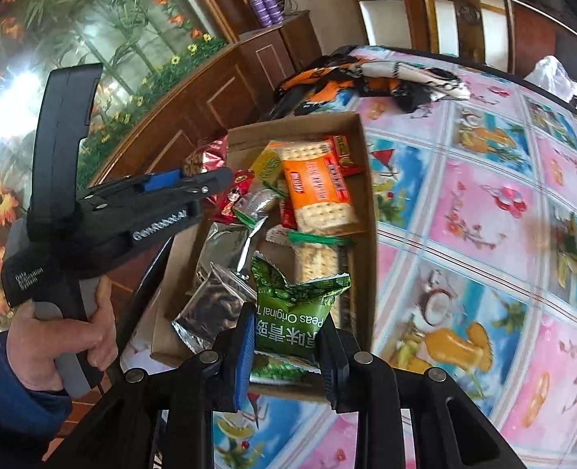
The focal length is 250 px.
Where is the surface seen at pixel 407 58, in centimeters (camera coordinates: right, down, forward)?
(26.4, -39.0, 39.8)

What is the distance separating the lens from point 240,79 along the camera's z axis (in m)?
1.097

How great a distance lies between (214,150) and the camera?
0.186 metres

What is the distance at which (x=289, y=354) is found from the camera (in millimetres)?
95

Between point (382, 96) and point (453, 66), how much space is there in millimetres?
237

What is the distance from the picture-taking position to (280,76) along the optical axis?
1232mm

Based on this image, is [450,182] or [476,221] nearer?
[476,221]

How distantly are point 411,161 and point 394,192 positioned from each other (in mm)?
56

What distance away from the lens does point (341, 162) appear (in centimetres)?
26.2

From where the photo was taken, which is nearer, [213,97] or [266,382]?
[266,382]

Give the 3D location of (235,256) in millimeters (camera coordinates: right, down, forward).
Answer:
(-52, 22, 237)

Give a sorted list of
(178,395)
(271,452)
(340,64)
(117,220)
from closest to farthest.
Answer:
(178,395)
(117,220)
(271,452)
(340,64)

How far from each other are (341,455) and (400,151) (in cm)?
33.1

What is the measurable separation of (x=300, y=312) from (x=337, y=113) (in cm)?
25.8

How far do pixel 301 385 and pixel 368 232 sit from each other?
5.66 inches

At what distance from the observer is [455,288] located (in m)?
0.183

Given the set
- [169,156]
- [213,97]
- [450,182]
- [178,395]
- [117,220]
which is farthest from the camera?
[213,97]

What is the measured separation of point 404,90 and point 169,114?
889mm

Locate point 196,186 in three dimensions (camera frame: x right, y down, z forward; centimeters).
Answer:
(-6.1, -3.2, 15.5)

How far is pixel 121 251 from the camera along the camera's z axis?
9.7cm

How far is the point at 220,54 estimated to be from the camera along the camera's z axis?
3.068 ft

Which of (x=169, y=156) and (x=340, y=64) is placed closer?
(x=340, y=64)

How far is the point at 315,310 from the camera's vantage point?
97 mm
